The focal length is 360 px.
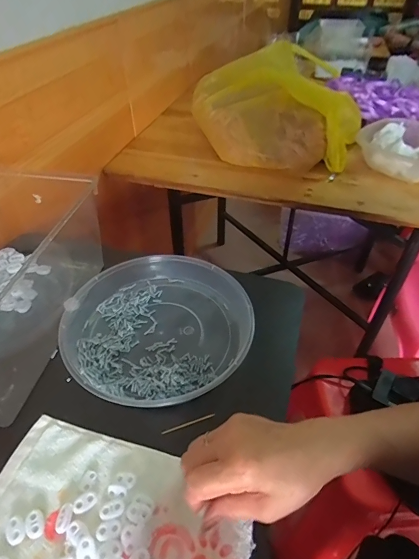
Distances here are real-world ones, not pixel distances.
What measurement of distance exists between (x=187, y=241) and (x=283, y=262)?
1.747 ft

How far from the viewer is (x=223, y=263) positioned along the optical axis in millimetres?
1767

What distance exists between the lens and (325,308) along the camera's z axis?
1334 millimetres

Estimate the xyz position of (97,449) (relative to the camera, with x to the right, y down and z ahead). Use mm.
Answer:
(-114, 172, 367)

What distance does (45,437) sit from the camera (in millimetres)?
376

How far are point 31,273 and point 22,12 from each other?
2052mm

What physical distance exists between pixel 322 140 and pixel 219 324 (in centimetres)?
55.3

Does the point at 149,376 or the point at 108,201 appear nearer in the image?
the point at 149,376

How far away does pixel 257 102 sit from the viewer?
0.910m

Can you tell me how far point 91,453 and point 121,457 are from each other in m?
0.031

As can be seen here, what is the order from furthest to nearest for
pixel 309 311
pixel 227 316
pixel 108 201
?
1. pixel 309 311
2. pixel 108 201
3. pixel 227 316

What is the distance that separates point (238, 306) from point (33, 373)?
0.272m

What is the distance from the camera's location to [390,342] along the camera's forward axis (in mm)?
1246

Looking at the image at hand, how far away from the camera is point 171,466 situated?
0.354 meters

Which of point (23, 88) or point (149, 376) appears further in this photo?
point (23, 88)

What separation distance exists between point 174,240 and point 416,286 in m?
0.825

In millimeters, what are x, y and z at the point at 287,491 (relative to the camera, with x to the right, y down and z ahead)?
(60, 162, 276)

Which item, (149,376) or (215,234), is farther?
(215,234)

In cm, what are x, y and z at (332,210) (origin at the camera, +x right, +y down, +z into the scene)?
(25.0, -14.0, 73.5)

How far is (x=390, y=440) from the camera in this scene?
31.5 cm

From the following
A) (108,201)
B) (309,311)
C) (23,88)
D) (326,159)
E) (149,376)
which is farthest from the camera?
(309,311)

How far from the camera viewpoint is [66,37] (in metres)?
0.650

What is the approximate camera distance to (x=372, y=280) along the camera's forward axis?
1486 millimetres
